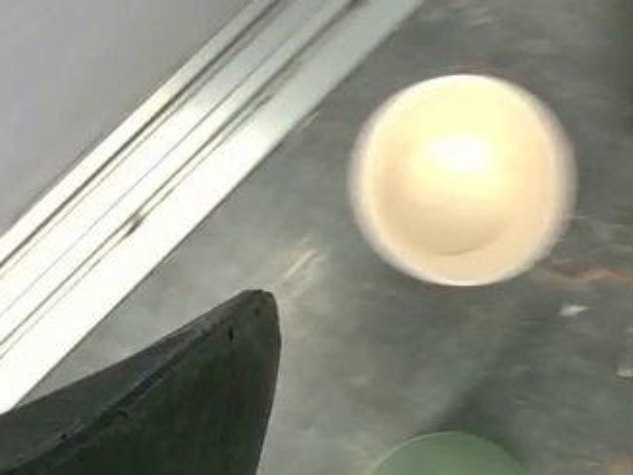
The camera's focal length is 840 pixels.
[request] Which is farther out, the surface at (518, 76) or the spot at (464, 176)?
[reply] the surface at (518, 76)
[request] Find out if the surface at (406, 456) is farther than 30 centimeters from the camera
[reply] yep
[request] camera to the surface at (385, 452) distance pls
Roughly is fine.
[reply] approx. 47 centimeters
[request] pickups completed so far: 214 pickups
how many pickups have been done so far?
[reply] 214 pickups have been completed so far.
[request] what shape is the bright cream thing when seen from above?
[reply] it looks round, pretty much a circle.
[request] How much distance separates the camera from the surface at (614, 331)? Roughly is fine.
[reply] approx. 46 centimeters
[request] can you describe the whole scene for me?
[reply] the camera looks down at a scuffed grey surface with a bright cream round object, maybe a cup or bowl, at the upper right. a shiny metal-looking strip runs diagonally across the upper left, and a dark gripper finger comes in at the lower left. part of something green and rounded shows at the bottom edge.
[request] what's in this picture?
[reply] a blurry, pale round thing like a cup or bowl sits on a worn grey surface, with a dark gripper finger poking in from the lower left.
